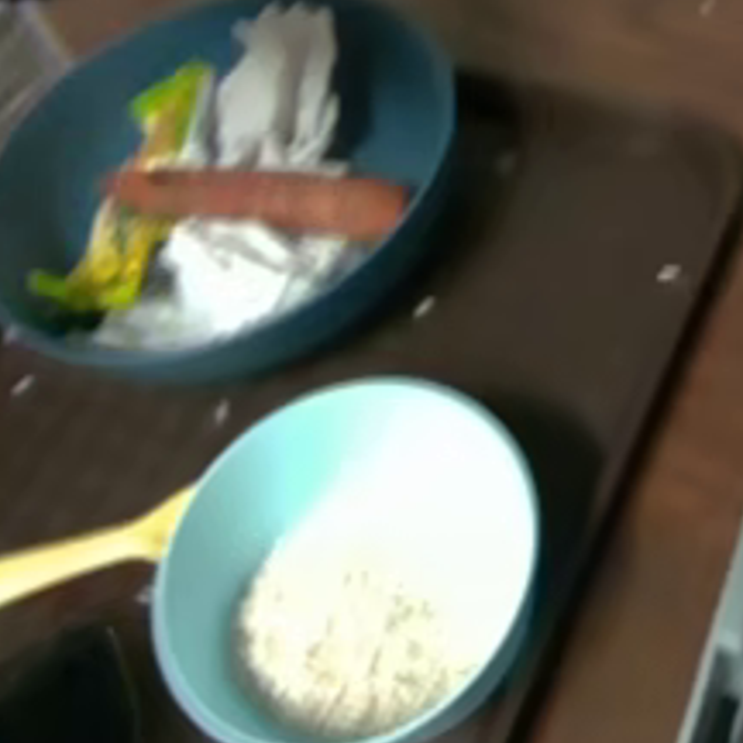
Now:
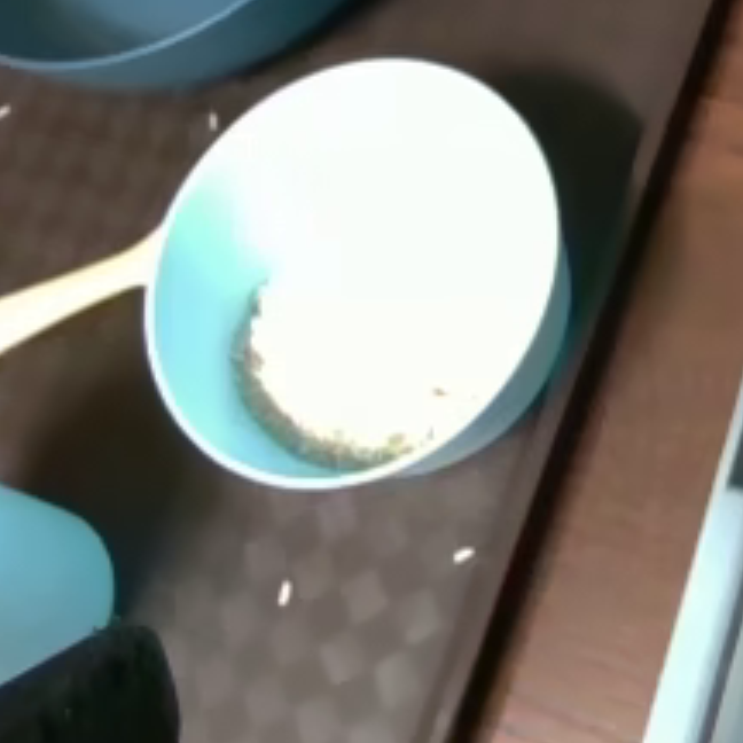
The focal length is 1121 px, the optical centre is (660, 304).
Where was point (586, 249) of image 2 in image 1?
[551, 560]
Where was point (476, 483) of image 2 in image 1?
out of view
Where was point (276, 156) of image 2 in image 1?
[290, 455]
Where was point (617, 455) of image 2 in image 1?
out of view
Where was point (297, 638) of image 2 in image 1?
out of view
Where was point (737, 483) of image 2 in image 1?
out of view
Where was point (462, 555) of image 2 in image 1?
out of view
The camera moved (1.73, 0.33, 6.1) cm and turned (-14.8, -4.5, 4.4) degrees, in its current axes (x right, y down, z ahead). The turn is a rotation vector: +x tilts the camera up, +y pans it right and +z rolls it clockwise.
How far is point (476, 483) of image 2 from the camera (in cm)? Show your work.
Match in image 1: out of view, so can't triangulate
Depth ≈ 31.4 cm
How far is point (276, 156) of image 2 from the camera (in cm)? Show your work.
Match in image 1: (290, 455)
Lens distortion: small
Corrected for the turn = (290, 455) rotated by (14.8, 4.5, -4.4) degrees = (388, 188)
Disparity in x = 388 − 276 = 112 px
Pixels from centre = 388 − 660 = -272 px
Depth = (focal length × move right − pixels from centre × move ahead) / disparity = (1121 × 1.73 − (-272) × 6.1) / 112 = (1939.33 − (-1659.2)) / 112 = 3598.53 / 112 = 32.1 cm
